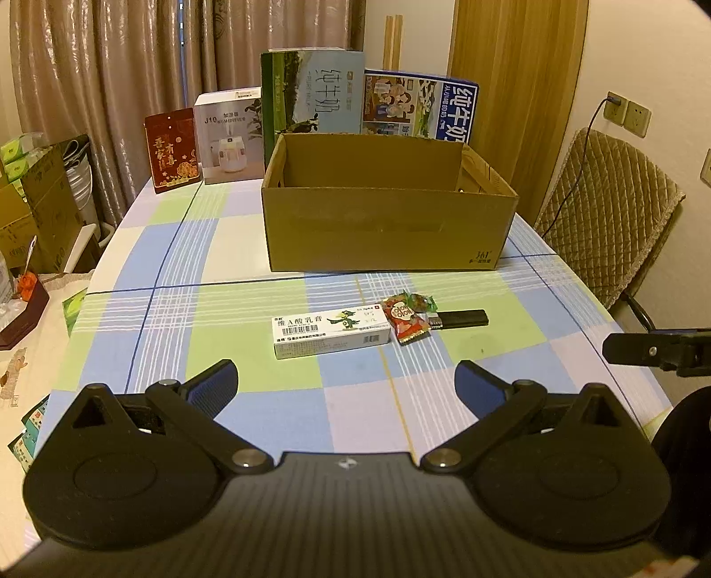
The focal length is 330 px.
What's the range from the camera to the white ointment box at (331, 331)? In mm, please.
Its depth is about 348 millimetres.
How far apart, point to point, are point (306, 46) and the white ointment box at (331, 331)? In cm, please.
The distance is about 145.3 centimetres.
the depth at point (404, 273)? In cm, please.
Maybe 46.8 centimetres.
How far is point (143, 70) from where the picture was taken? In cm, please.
106.7 centimetres, roughly.
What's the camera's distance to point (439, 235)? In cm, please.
42.7 centimetres.
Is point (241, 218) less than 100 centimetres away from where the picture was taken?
Yes
